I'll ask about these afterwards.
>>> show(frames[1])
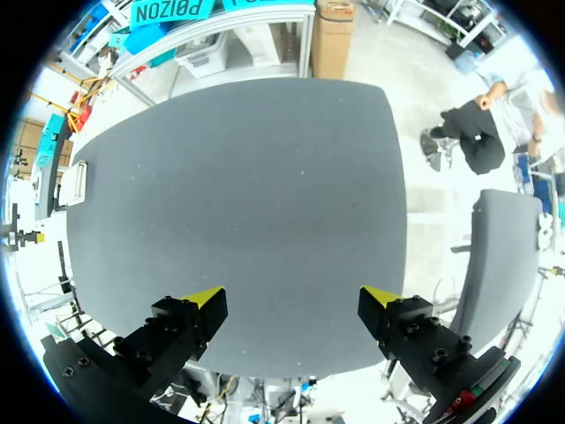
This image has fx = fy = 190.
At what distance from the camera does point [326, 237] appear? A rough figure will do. 33 centimeters.
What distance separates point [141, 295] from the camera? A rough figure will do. 33 centimeters.
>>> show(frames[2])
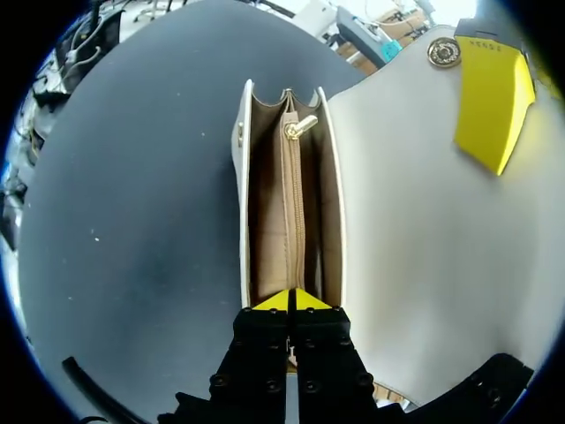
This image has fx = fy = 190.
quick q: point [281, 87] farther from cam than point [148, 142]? Yes.
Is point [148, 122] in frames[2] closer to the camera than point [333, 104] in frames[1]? Yes.
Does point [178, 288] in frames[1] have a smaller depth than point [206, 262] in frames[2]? No.
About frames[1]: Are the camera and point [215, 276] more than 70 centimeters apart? No.
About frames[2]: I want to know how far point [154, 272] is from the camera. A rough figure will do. 14 centimeters.
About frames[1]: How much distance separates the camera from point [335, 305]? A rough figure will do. 33 centimeters.
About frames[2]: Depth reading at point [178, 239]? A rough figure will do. 16 centimeters.
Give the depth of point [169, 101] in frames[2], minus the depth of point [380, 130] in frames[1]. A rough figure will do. -18 centimeters.
